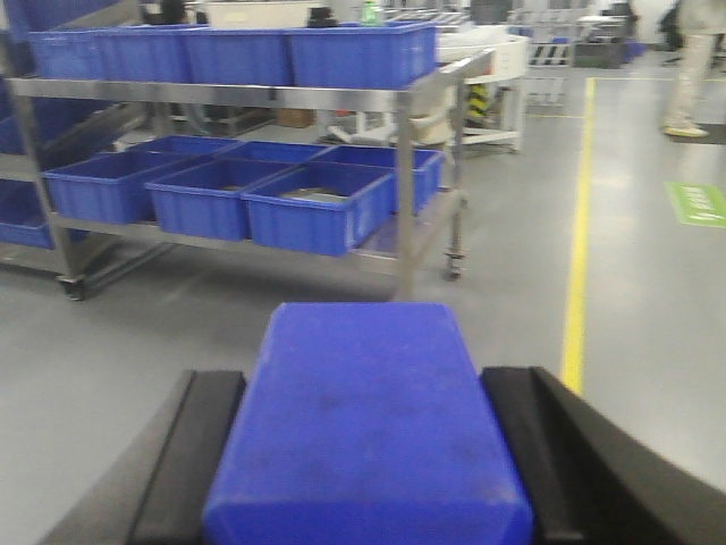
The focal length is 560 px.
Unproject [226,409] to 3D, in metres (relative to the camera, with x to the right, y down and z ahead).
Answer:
(-0.023, 0.026, 0.095)

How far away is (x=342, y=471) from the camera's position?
0.256 ft

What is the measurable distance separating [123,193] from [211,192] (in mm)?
383

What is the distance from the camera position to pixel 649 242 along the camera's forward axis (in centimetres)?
246.9

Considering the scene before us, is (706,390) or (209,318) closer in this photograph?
(706,390)

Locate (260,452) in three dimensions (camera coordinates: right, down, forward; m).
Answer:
(-0.015, 0.029, 0.081)

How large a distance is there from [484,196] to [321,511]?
3117 mm

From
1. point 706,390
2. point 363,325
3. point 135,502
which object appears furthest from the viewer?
point 706,390

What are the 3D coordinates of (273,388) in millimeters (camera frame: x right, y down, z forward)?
(-15, 23, 95)

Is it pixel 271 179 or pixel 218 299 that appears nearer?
pixel 271 179

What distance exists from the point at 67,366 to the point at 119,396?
295mm

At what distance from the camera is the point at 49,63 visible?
1900mm

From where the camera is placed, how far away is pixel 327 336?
0.362ft

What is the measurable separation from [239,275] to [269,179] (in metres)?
0.716

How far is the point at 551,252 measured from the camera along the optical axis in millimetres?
2420

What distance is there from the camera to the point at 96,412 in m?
1.628

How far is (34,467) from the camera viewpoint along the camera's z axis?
143.7 cm

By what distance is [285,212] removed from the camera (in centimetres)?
162.3

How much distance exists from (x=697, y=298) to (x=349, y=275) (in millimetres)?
1290

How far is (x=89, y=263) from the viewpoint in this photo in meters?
2.315

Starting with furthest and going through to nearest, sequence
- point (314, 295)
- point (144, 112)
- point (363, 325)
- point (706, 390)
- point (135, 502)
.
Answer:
point (144, 112)
point (314, 295)
point (706, 390)
point (363, 325)
point (135, 502)

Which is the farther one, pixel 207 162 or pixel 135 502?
pixel 207 162
